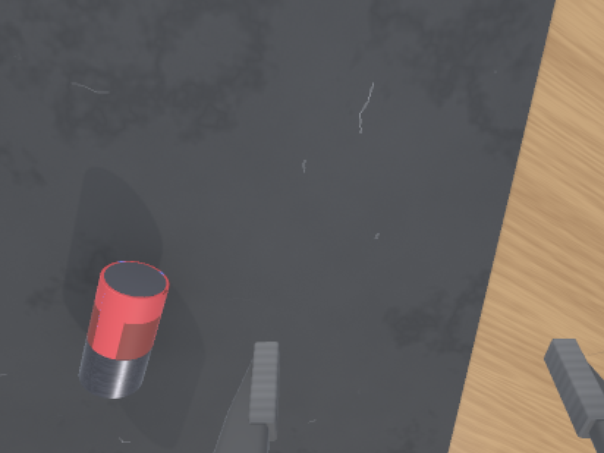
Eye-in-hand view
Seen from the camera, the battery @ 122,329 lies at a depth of 197 mm.
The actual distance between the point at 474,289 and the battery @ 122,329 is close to 144 mm.
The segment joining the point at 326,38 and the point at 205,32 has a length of 41 mm.
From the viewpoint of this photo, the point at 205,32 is 178 mm away.
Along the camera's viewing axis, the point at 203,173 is 199 mm out.
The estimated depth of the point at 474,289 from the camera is 223 mm.
